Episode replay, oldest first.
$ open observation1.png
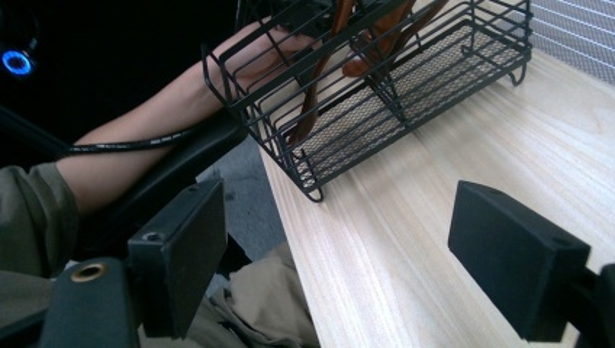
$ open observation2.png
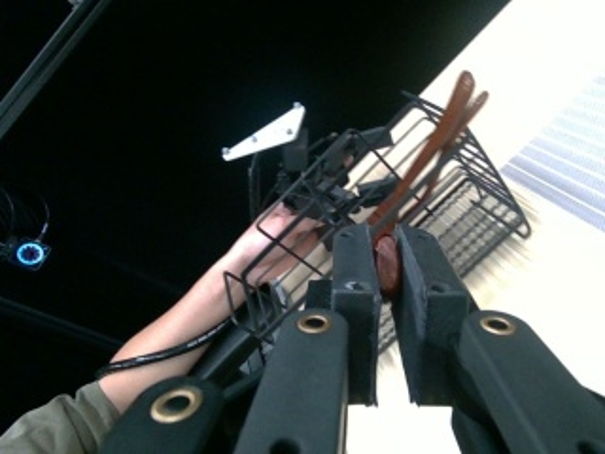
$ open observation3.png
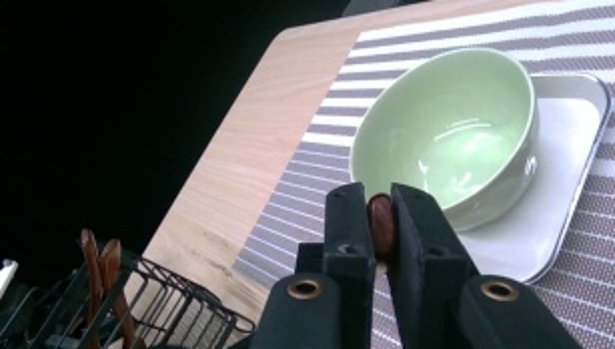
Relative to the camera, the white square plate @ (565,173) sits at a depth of 26 centimeters.
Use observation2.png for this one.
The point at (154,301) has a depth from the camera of 135 centimeters.
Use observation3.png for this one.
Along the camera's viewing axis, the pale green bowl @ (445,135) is 32 centimeters out.
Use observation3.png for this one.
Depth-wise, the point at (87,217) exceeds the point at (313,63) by 56 centimeters.
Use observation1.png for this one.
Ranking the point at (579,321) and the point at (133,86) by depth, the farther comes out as the point at (133,86).
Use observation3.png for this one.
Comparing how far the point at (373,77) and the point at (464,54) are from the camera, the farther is the point at (373,77).
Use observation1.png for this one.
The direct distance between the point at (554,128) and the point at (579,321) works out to 21 centimeters.
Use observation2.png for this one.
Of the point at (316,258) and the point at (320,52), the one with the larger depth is the point at (320,52).
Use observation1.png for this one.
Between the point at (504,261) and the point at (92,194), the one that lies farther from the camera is the point at (92,194).
